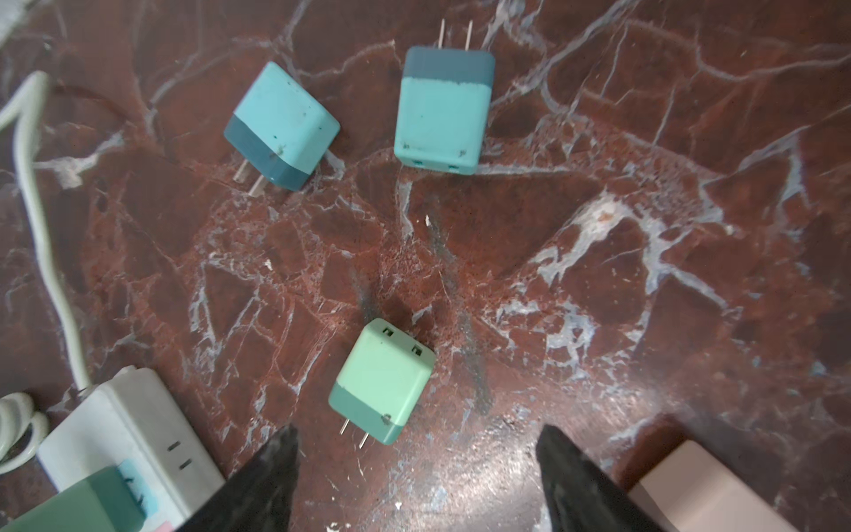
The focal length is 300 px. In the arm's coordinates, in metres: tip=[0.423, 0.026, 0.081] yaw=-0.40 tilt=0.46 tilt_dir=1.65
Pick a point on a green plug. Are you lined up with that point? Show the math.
Green plug: at (382, 382)
Where the gripper would land: (438, 362)
Offset right in the picture ≈ -0.026 m
Offset up in the picture ≈ -0.007 m
Picture right, in the arm's axes = (cos(yaw), sin(yaw)) = (cos(-0.40), sin(-0.40)) = (0.921, -0.389)
Picture up, in the arm's axes = (-sin(yaw), cos(yaw)) = (0.389, 0.921)
Move = offset right × picture right + offset up × picture up = -0.026 × (0.921, -0.389) + (-0.007) × (0.389, 0.921) = (-0.027, 0.004) m
Goal = tip + move = (0.423, 0.026) + (-0.027, 0.004) = (0.396, 0.030) m
Length of the move = √((-0.027)² + 0.004²) = 0.027 m
Lined up (within 0.02 m)? 0.027 ≥ 0.02, so no
